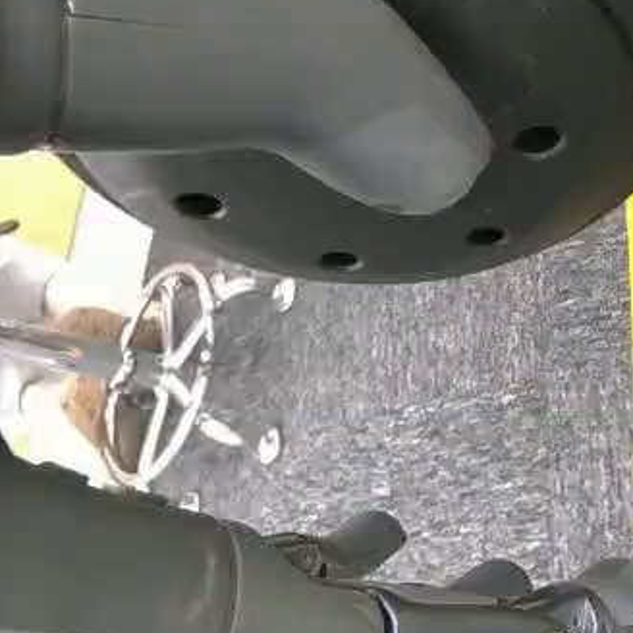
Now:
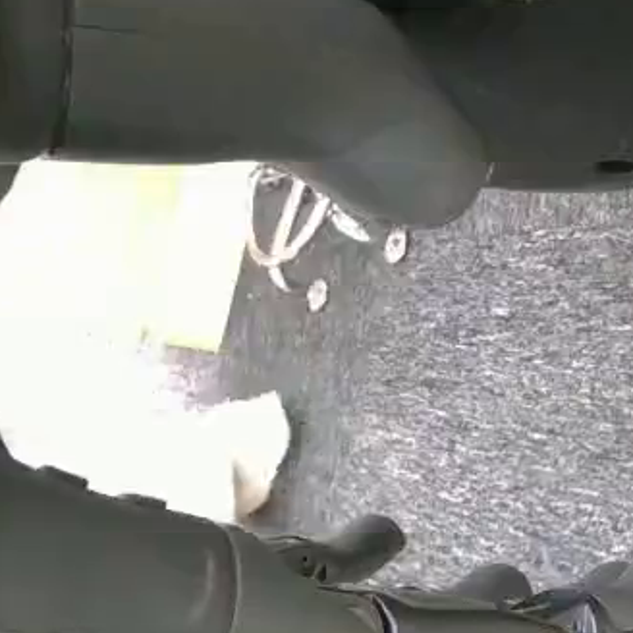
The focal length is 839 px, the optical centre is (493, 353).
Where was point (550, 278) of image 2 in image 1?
[427, 451]
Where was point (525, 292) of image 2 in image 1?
[404, 468]
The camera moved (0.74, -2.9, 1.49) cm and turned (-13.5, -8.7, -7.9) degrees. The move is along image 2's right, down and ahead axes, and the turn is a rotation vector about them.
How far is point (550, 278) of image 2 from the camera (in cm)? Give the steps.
Match in image 1: (427, 451)
Lens distortion: small
With the camera's turn undone = (427, 451) rotated by (13.5, 8.7, 7.9) degrees = (556, 251)
Parallax in y = 251 - 278 = -27 px
Pixels from centre = 251 - 353 = -102 px
Depth = (focal length * move down - pixels from centre * move ahead) / parallax = (839 * (-2.9) - (-102) * 1.49) / (-27) = (-2433.1 - (-151.98)) / (-27) = -2281.12 / (-27) = 84.5 cm
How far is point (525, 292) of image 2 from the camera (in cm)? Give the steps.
Match in image 1: (404, 468)
Lens distortion: small
With the camera's turn undone = (404, 468) rotated by (13.5, 8.7, 7.9) degrees = (531, 265)
Parallax in y = 265 - 292 = -27 px
Pixels from centre = 265 - 353 = -88 px
Depth = (focal length * move down - pixels from centre * move ahead) / parallax = (839 * (-2.9) - (-88) * 1.49) / (-27) = (-2433.1 - (-131.12)) / (-27) = -2301.98 / (-27) = 85.3 cm
